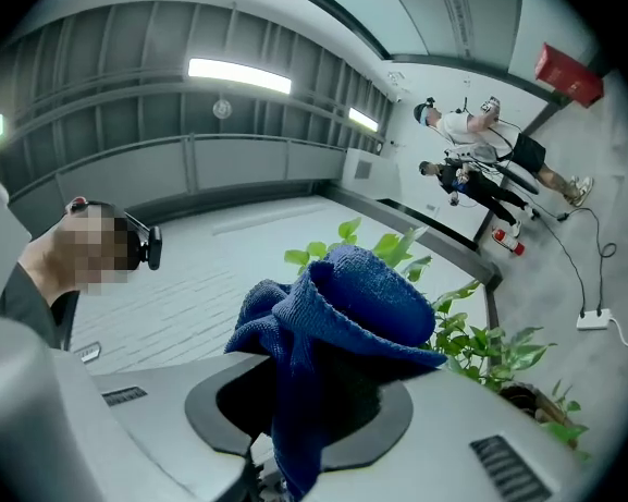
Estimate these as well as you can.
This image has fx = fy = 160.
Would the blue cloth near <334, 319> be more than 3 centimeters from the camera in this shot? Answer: Yes
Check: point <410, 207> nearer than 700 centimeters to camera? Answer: Yes
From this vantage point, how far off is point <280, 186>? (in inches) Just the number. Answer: 106.2
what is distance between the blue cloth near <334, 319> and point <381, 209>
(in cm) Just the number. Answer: 284.2
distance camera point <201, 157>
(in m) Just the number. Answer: 1.397
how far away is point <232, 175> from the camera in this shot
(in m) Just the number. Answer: 1.769
